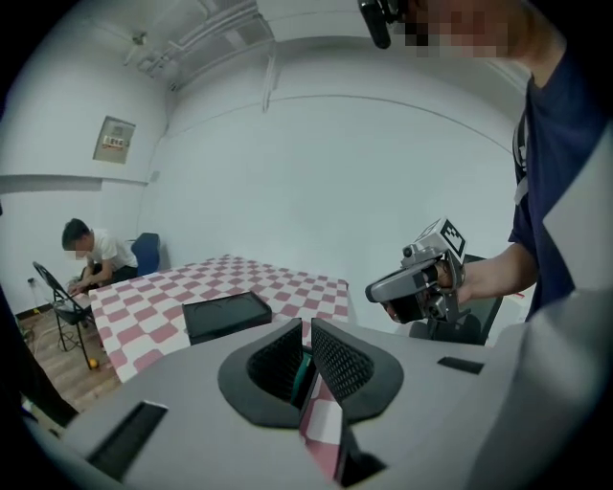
I'd like to know the distance between the surface at (381, 309) and the surface at (351, 189). Give it in mm. A rough figure will do.
853 mm
I'd like to know the distance between the surface at (239, 228) and the surface at (375, 323). Give it in mm. A rough figure will do.
1288 mm
I'd like to know the distance between the surface at (252, 297) and the surface at (307, 269). Give it in mm. A rough figure will do.
569 mm
Which object, the surface at (252, 297) or the surface at (381, 309), has more distance to the camera?
the surface at (381, 309)
whats closer to the camera the surface at (239, 228) or the surface at (375, 323)
the surface at (375, 323)
